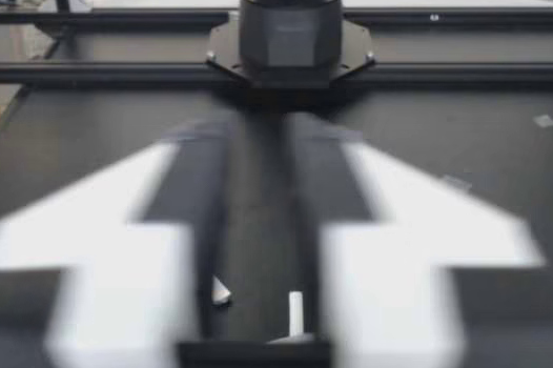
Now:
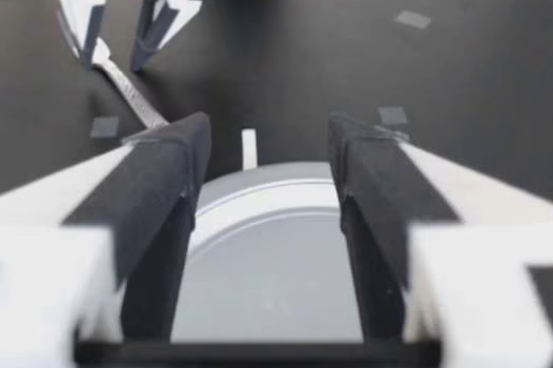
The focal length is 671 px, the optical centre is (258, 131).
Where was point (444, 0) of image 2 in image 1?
[483, 165]
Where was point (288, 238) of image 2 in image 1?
out of view
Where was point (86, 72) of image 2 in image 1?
hidden
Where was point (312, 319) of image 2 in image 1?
out of view
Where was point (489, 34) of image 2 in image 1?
[528, 202]
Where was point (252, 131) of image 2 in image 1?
[298, 291]
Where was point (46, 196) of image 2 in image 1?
on the gripper
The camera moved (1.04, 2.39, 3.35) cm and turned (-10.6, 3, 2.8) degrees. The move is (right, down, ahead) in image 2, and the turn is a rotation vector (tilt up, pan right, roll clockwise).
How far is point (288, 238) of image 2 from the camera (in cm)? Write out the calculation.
In image 1: out of view, so can't triangulate
Depth by eye ≈ 39.7 cm
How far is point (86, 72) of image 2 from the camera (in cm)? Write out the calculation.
In image 1: hidden, so can't triangulate
Depth by eye ≈ 53.7 cm
